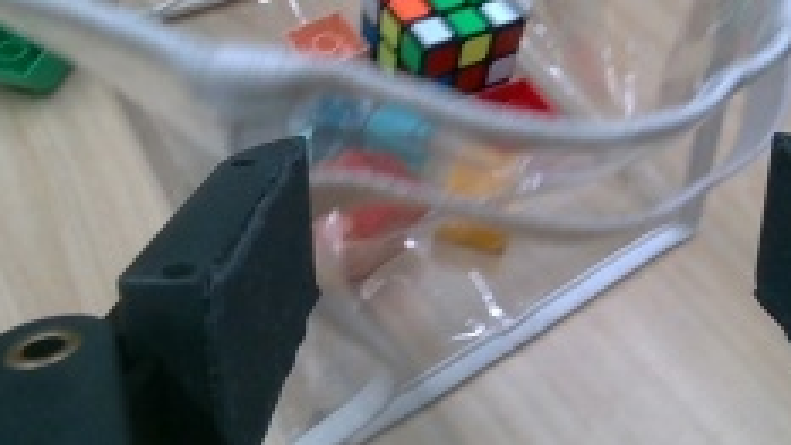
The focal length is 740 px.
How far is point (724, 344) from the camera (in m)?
0.31
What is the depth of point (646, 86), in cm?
40.5
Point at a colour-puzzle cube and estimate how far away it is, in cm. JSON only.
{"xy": [443, 25], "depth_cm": 32.6}
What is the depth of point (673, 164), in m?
0.37
